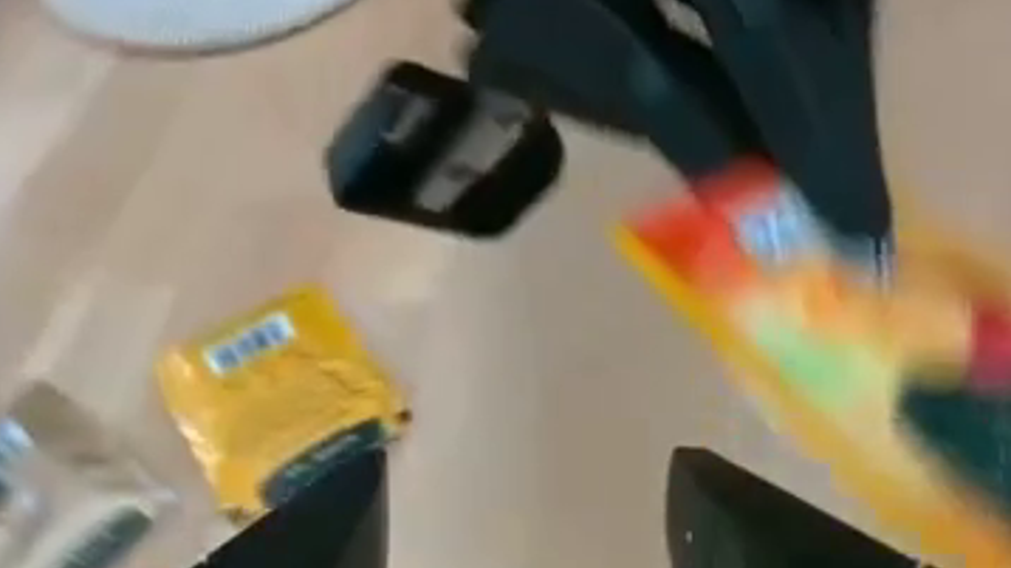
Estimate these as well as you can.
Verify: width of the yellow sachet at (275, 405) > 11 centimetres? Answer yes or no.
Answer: no
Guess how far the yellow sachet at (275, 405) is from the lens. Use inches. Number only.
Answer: 11.6
